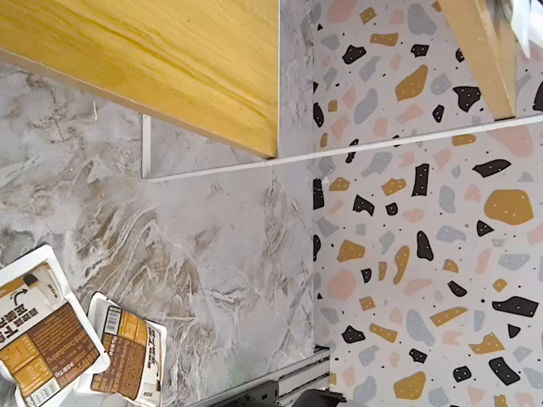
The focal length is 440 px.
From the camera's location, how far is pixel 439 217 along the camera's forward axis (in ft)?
2.60

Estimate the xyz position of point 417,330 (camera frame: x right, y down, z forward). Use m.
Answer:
(0.251, 0.213, 0.789)

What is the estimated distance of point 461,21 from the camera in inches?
7.42

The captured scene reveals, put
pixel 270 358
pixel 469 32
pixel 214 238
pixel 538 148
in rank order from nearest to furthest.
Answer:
pixel 469 32 → pixel 214 238 → pixel 270 358 → pixel 538 148

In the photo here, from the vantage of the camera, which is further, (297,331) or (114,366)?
(297,331)

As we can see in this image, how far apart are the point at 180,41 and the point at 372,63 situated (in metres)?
0.63

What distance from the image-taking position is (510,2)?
0.586 feet

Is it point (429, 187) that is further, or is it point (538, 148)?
point (429, 187)

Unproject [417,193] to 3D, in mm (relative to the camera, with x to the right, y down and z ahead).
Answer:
(247, -10, 812)

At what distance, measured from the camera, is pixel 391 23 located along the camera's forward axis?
2.818ft

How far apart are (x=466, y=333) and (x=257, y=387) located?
0.37 metres

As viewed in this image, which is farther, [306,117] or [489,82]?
[306,117]

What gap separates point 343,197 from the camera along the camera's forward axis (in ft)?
2.86

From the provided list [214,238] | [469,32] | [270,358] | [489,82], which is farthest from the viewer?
[270,358]

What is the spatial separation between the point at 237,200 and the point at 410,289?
0.37 metres

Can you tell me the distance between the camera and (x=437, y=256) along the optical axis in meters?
0.79

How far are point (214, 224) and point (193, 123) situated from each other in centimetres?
28.0

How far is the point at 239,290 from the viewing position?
24.02 inches

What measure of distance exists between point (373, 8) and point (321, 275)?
0.47 m

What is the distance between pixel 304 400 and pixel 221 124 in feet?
1.19

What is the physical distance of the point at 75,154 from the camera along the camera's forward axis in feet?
1.31

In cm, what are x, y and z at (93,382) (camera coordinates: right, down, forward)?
(-16.1, 15.1, 36.2)

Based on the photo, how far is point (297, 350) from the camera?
0.74m
